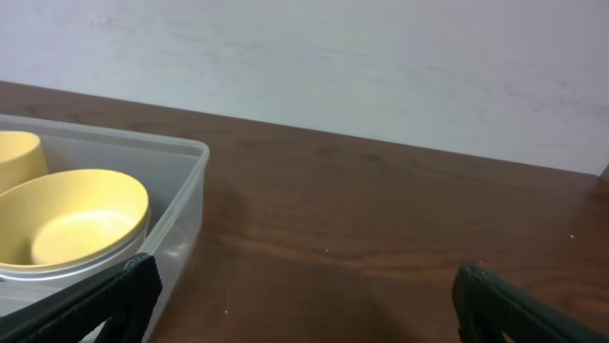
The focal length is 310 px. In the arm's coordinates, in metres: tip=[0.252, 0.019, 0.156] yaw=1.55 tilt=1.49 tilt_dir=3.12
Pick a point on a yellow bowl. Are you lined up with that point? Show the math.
Yellow bowl: at (22, 156)
Where the gripper would land if lowered vertically: below the image
Offset right in the image ≈ -0.241 m
Offset up in the image ≈ 0.169 m
Image right, in the arm's axes = (cos(yaw), sin(yaw)) = (cos(1.55), sin(1.55)) = (0.021, 1.000)
Image up, in the arm's axes = (-sin(yaw), cos(yaw)) = (-1.000, 0.021)
Move = offset right × image right + offset up × image up = -0.241 × (0.021, 1.000) + 0.169 × (-1.000, 0.021) = (-0.174, -0.237) m
New position = tip + move = (0.252, 0.019) + (-0.174, -0.237) = (0.078, -0.218) m
Length of the move = √((-0.174)² + (-0.237)²) = 0.294 m
Lined up (within 0.02 m)? 0.294 ≥ 0.02, so no
